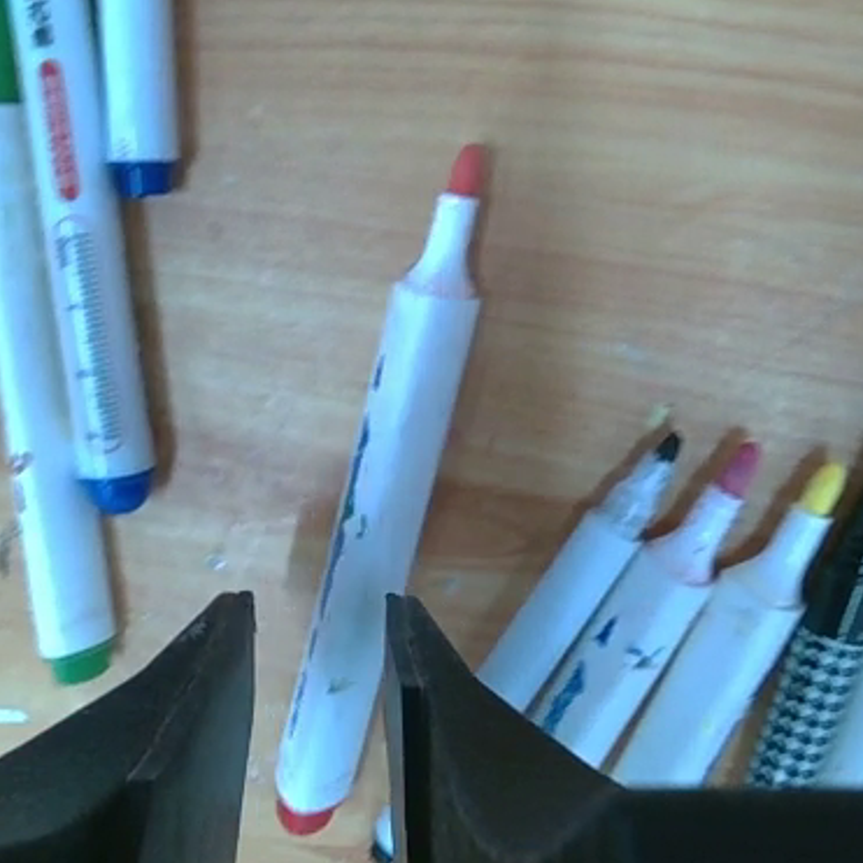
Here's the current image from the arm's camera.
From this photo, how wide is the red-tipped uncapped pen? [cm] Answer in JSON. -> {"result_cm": 1.2}
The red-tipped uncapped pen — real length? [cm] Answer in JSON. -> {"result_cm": 11.5}
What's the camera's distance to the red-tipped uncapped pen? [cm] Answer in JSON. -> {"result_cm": 15.2}
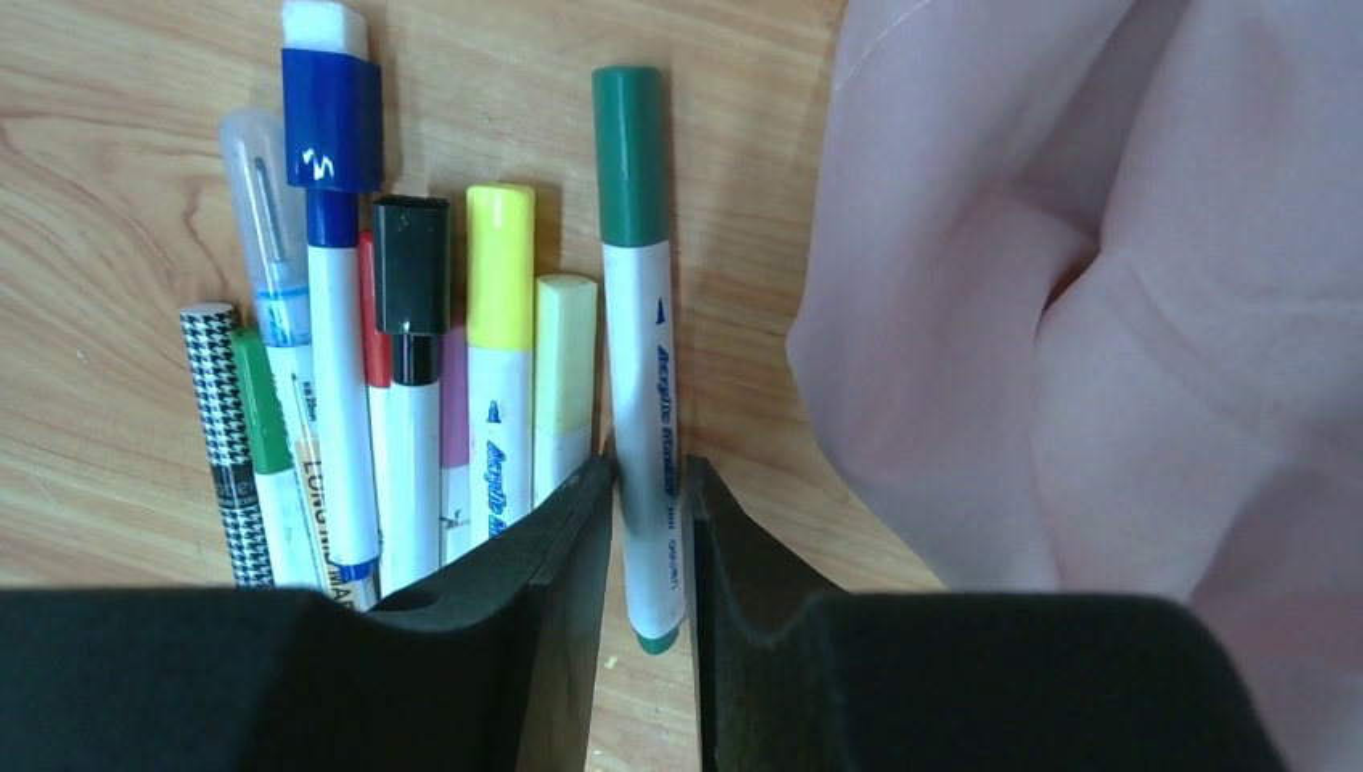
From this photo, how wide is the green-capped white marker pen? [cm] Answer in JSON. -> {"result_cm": 1.3}
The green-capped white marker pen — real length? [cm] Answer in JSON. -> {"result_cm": 12.5}
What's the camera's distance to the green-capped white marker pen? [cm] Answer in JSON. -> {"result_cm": 13.2}
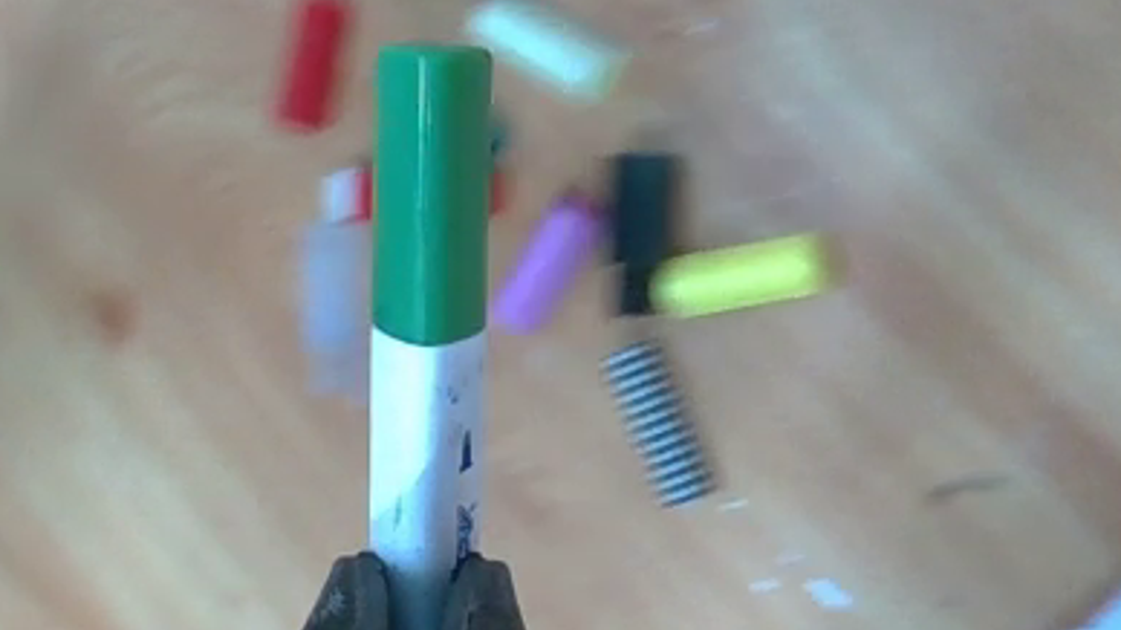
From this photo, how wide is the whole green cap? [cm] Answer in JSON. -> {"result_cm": 1.2}
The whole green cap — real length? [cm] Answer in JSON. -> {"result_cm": 3.0}
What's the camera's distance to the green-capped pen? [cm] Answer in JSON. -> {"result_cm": 13.3}
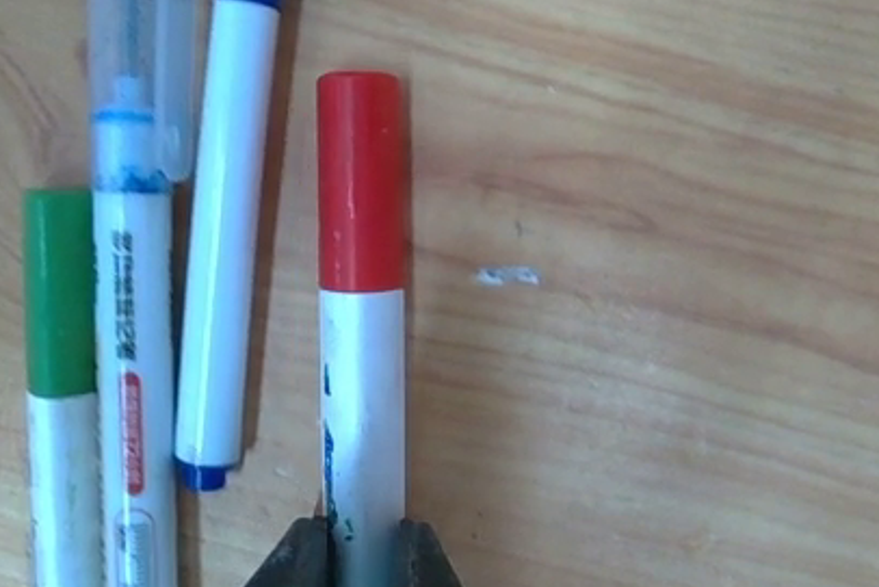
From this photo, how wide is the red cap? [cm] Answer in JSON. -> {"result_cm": 1.3}
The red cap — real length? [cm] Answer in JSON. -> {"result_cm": 3.1}
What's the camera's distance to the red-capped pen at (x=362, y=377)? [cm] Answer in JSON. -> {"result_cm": 13.6}
